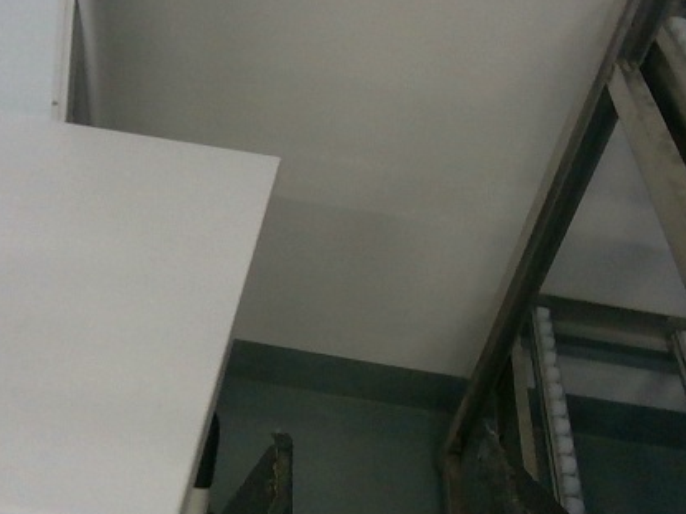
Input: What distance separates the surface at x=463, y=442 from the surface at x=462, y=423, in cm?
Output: 5.1
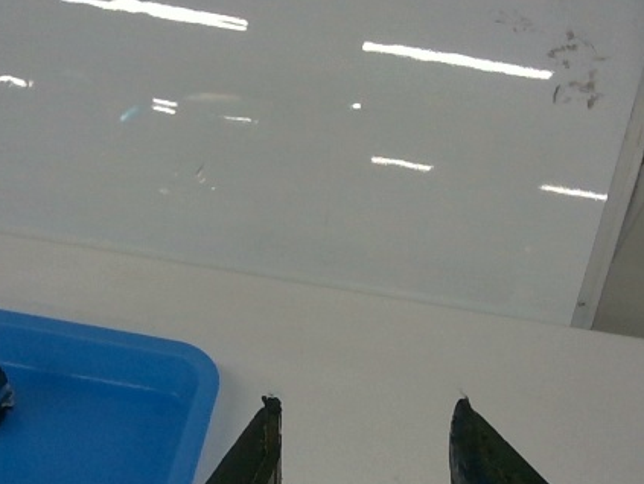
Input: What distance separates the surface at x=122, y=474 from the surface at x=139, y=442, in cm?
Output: 2.5
